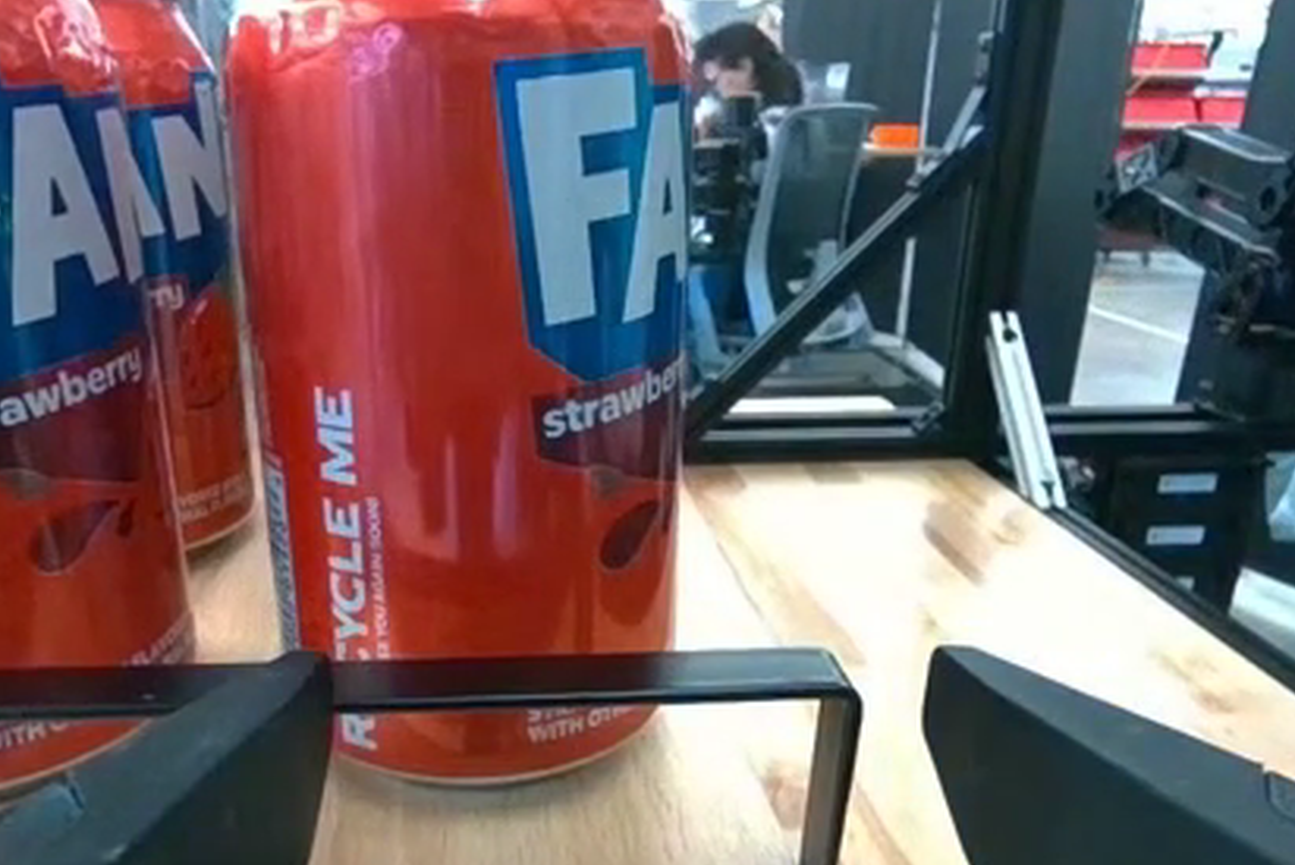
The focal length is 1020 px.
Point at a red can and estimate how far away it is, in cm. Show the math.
Location: (447, 357)
Edge pixels: (251, 304), (681, 296)
Apparent size = √((681 − 251)² + (304 − 296)²) = 430 px
True size ≈ 5.7 cm
Depth = focal length × true size / apparent size = 1020 × 5.7 / 430 = 13.5 cm
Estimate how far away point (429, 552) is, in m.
0.13
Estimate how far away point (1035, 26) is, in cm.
66.7
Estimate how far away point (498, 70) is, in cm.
11.3
